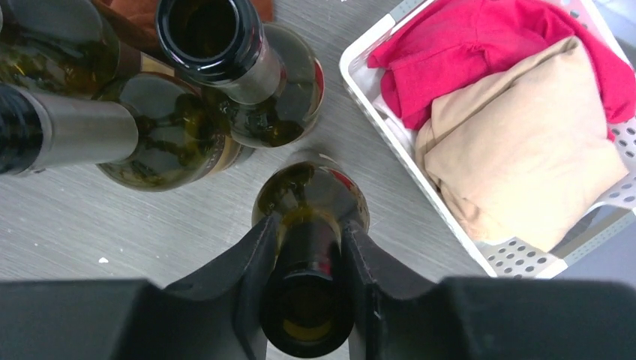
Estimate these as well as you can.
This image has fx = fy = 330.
**Question:** How far does the camera sit from the surface at [411, 121]?
**Answer:** around 13 inches

**Question:** So how far is the white perforated basket at [385, 130] from the surface at [348, 130]? If something is missing from the image, reply "absent".
**Answer:** around 3 inches

**Question:** Measure the surface at [594, 274] to the surface at [203, 48], straight line.
**Answer:** around 20 inches

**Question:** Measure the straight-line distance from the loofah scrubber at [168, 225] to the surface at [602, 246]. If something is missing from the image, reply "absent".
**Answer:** absent

